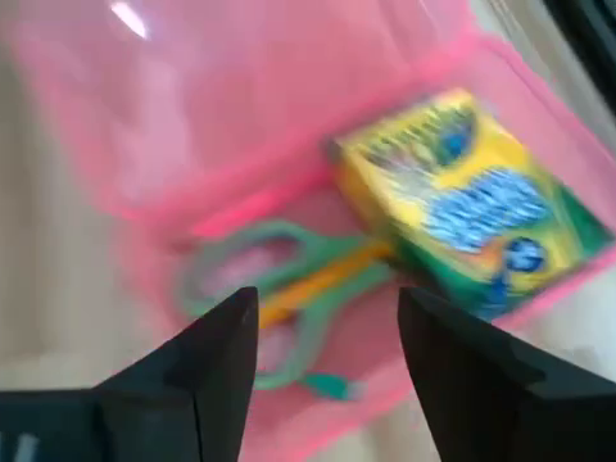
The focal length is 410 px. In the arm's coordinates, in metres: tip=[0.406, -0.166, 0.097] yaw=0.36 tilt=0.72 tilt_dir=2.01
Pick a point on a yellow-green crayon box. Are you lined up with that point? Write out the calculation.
Yellow-green crayon box: at (472, 220)
Spot straight below the gripper: (330, 338)
Error right in the image ~ 0.059 m
Error up in the image ~ 0.043 m
Image right, in the arm's axes = (cos(yaw), sin(yaw)) = (cos(0.36), sin(0.36)) = (0.936, 0.352)
Image up, in the arm's axes = (-sin(yaw), cos(yaw)) = (-0.352, 0.936)
Move = error right * image right + error up * image up = 0.059 * (0.936, 0.352) + 0.043 * (-0.352, 0.936) = (0.040, 0.061) m
New position = tip + move = (0.406, -0.166) + (0.040, 0.061) = (0.446, -0.105) m
Length of the move = sqrt(0.040**2 + 0.061**2) = 0.073 m
Lined up (within 0.02 m)? 0.073 >= 0.02, so no
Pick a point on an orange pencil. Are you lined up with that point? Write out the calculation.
Orange pencil: at (324, 279)
Spot straight below the gripper: (330, 338)
Error right in the image ~ -0.002 m
Error up in the image ~ 0.028 m
Image right, in the arm's axes = (cos(yaw), sin(yaw)) = (cos(0.36), sin(0.36)) = (0.936, 0.352)
Image up, in the arm's axes = (-sin(yaw), cos(yaw)) = (-0.352, 0.936)
Move = error right * image right + error up * image up = -0.002 * (0.936, 0.352) + 0.028 * (-0.352, 0.936) = (-0.012, 0.026) m
New position = tip + move = (0.406, -0.166) + (-0.012, 0.026) = (0.394, -0.140) m
Length of the move = sqrt((-0.012)**2 + 0.026**2) = 0.029 m
Lined up (within 0.02 m)? 0.029 >= 0.02, so no
